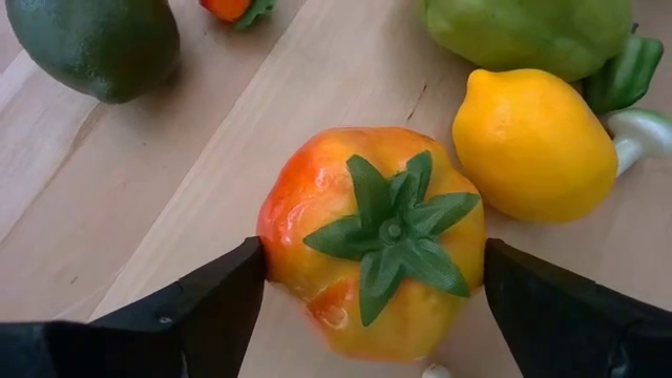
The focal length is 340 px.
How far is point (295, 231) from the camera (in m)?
0.093
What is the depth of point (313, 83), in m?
0.163
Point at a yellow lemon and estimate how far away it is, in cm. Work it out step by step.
Location: (536, 150)
Edges: (534, 69), (534, 221)
Span in the image = 221 - 69 = 152 px
True span: about 6.0 cm
Depth = focal length * true span / span in the image = 340 * 6.0 / 152 = 13.4 cm
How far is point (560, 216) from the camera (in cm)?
13.2
